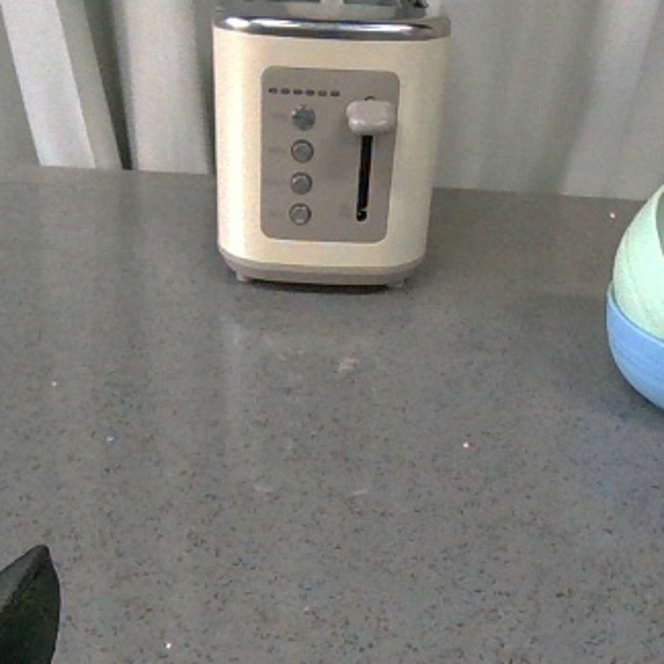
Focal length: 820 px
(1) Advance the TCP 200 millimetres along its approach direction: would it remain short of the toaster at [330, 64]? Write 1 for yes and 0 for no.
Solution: 1
